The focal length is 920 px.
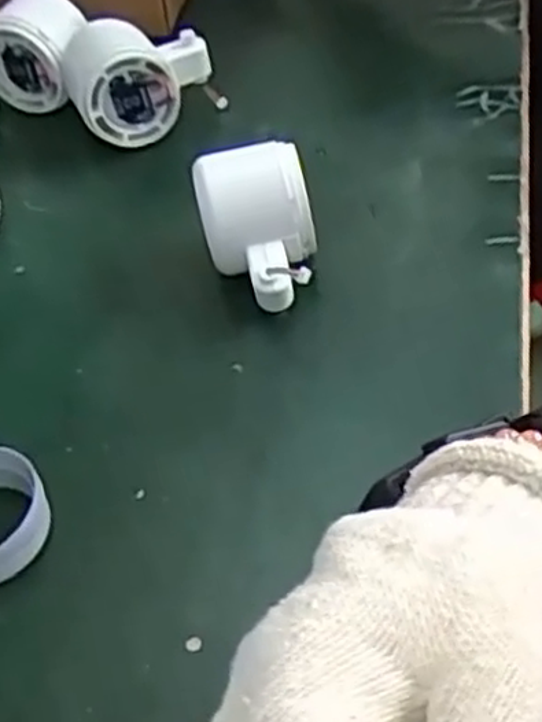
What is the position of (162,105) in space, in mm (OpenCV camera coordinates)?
(-63, -152, 589)

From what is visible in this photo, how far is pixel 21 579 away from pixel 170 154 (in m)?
0.306

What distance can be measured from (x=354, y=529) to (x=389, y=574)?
0.071 ft

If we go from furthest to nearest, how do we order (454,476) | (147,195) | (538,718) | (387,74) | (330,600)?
(387,74)
(147,195)
(454,476)
(330,600)
(538,718)

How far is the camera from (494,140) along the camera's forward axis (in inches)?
22.11

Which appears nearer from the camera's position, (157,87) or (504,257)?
(504,257)

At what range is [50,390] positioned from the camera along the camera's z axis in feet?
1.501

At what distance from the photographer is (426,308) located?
469 millimetres

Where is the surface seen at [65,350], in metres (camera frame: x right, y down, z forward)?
(-0.102, -0.004, 0.481)

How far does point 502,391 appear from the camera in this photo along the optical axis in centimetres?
43.2

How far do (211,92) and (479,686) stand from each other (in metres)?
0.489

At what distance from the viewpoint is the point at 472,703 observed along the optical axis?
0.193 meters

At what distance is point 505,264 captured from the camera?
18.85 inches

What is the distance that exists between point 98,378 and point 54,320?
0.191ft

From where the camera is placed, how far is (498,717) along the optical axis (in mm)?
190

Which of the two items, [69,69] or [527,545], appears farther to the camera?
[69,69]

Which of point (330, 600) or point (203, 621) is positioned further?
point (203, 621)

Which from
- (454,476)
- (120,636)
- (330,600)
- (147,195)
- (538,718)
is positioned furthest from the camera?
(147,195)

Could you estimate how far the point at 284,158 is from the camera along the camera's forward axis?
472mm

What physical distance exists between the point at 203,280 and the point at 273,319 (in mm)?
68

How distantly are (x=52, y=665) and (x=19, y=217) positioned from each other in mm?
292

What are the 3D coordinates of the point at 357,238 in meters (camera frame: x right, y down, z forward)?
(0.048, -0.065, 0.509)

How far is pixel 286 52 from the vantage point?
0.716 meters
